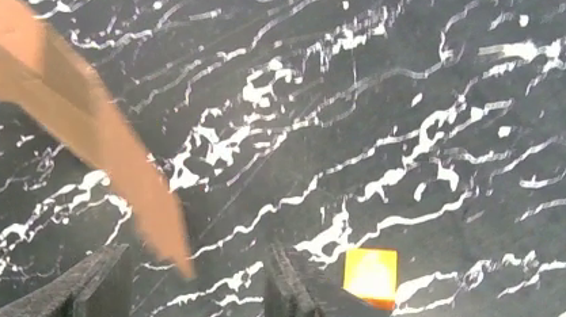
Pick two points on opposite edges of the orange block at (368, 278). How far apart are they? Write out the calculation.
Physical size ≈ 2.9 cm
Endpoints: (343, 277), (396, 280)
Size in the image = √((396 − 343)² + (280 − 277)²) = 53 px
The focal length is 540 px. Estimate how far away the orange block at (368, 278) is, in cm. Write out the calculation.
Distance from the camera = focal length × physical size ÷ size in the image = 540 × 2.9 ÷ 53 = 29.5 cm
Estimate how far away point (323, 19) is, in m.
0.41
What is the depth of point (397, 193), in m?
0.35
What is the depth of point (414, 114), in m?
0.36
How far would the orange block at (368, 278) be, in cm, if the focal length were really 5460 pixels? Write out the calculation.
Distance from the camera = focal length × physical size ÷ size in the image = 5460 × 2.9 ÷ 53 = 298.8 cm
